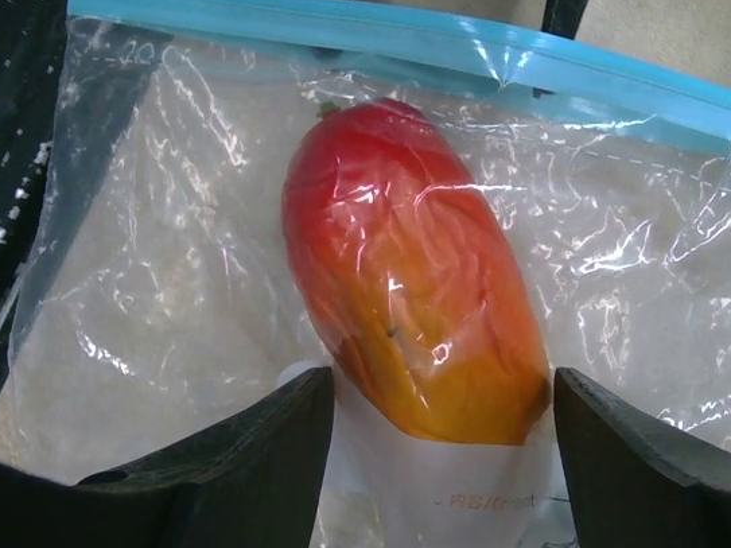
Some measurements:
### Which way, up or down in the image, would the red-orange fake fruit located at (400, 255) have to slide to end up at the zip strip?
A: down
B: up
B

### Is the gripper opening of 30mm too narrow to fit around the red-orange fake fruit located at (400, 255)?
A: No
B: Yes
B

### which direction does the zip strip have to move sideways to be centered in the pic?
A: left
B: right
A

